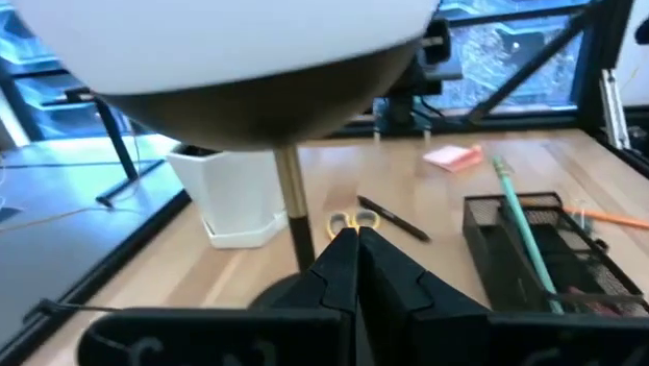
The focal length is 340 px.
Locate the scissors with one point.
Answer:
(348, 220)

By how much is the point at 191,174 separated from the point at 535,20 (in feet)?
2.78

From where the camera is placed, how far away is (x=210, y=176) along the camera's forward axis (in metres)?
0.40

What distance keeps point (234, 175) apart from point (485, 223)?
1.005ft

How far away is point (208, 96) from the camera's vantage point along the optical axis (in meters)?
0.12

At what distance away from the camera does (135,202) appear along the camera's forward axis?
2458mm

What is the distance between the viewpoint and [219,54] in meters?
0.11

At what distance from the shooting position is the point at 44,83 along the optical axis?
343.0 centimetres

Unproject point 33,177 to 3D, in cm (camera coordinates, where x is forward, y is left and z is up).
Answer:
(312.5, 271.4, 4.8)

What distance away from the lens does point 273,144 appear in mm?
155

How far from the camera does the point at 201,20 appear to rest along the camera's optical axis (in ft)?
0.35

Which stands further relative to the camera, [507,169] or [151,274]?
[507,169]

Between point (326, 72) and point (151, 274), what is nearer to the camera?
point (326, 72)

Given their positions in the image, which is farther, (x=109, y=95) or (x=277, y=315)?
(x=109, y=95)

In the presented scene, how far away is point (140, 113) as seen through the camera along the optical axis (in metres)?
0.14

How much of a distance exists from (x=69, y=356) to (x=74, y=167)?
3676 millimetres

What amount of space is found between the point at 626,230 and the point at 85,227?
2.66 m

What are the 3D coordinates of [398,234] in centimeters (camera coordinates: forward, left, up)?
(44.5, -9.8, -6.8)
